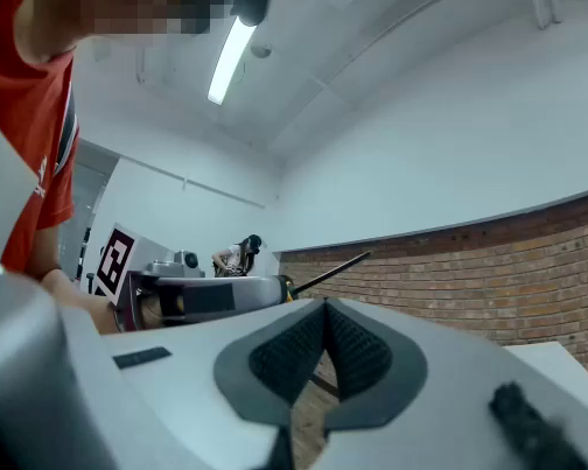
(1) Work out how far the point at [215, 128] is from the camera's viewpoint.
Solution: 2.7 metres.
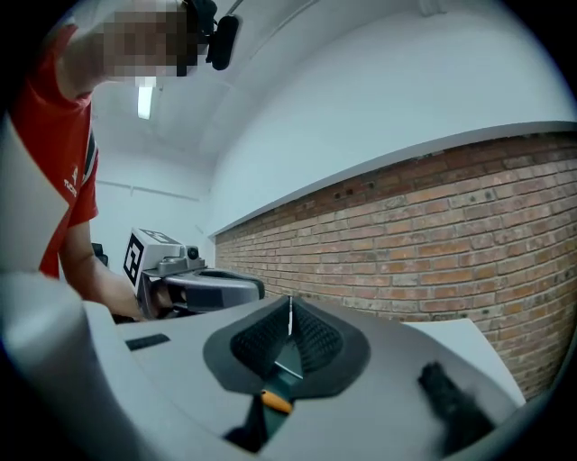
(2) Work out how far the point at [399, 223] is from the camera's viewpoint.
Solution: 0.5 metres.
